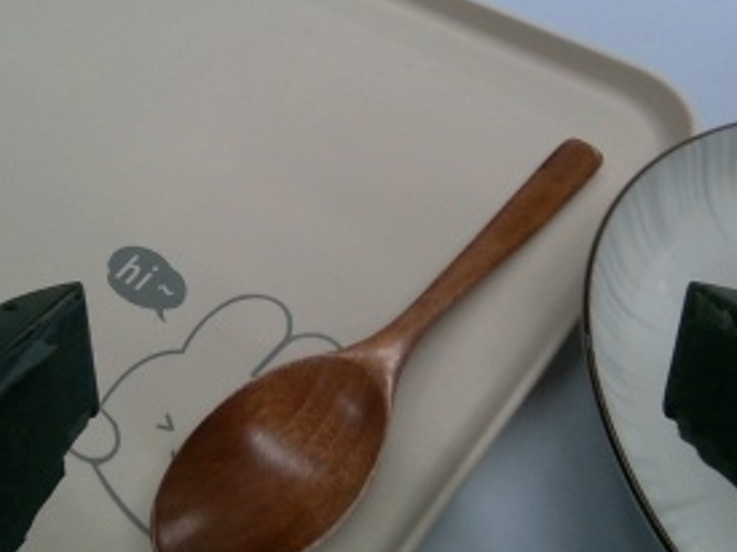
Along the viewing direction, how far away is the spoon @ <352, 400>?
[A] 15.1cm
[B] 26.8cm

[A]

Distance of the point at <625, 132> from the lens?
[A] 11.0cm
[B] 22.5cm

[B]

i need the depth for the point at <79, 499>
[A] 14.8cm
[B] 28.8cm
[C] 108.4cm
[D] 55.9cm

[A]

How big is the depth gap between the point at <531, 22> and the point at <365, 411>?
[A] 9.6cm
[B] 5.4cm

[A]

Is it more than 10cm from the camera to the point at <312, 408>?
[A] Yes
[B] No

[A]

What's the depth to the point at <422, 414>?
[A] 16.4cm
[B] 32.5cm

[A]

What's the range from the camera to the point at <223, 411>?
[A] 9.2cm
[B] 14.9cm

[B]

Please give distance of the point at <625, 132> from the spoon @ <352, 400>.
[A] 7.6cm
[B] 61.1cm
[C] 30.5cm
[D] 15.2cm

[D]

